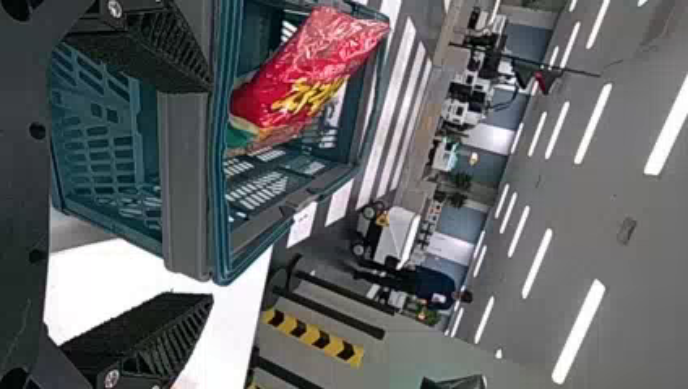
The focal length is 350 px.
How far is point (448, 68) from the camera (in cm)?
631.5
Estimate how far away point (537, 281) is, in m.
5.621
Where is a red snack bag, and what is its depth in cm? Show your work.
Pixel: (278, 101)
Edge pixels: (233, 146), (357, 20)
Span in the image = sqrt((357 - 233)^2 + (146 - 20)^2) = 177 px
Real span ≈ 16.9 cm
Depth = focal length * real span / span in the image = 350 * 16.9 / 177 = 33.4 cm
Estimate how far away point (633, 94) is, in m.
4.323
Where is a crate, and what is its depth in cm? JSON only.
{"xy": [202, 206], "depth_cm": 21.7}
